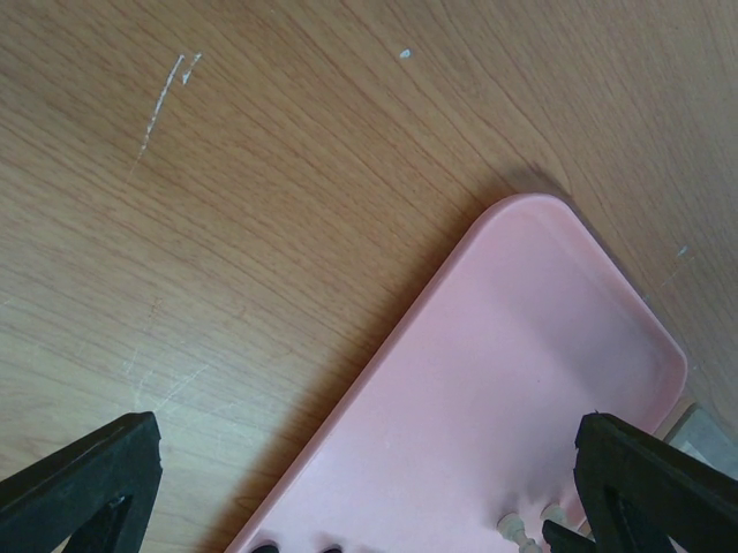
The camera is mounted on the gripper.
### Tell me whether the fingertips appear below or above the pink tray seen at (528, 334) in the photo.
below

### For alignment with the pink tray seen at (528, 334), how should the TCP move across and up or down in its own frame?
right by 3.3 in; down by 2.1 in

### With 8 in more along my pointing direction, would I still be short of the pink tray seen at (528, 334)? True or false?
false

